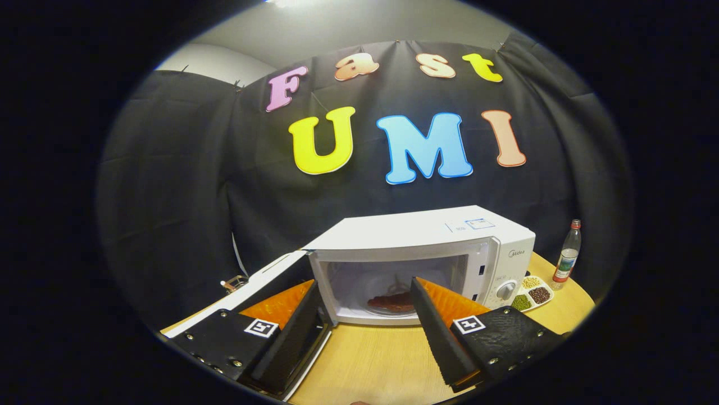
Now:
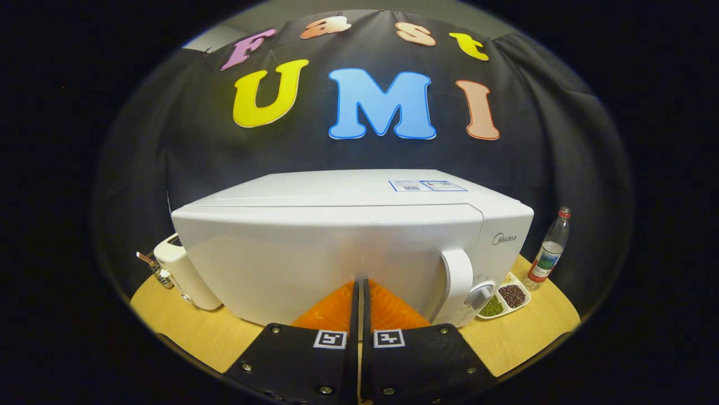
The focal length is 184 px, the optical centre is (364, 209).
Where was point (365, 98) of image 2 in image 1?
[411, 144]
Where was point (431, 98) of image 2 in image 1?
[463, 135]
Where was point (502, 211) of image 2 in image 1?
[514, 238]
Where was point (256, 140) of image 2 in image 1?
[320, 184]
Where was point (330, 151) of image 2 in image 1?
[388, 194]
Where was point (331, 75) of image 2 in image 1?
[379, 124]
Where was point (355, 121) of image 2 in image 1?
[406, 167]
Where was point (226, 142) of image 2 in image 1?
[291, 185]
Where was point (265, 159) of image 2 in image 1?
[332, 201]
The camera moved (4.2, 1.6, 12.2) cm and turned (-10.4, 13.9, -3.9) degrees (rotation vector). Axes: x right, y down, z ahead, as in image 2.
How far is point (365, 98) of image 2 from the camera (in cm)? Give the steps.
Match in image 1: (411, 144)
Lens distortion: too large to triangulate
Depth by eye ~ 47.6 cm
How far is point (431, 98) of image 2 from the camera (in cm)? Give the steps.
Match in image 1: (463, 135)
Lens distortion: too large to triangulate
Depth by eye ~ 47.2 cm
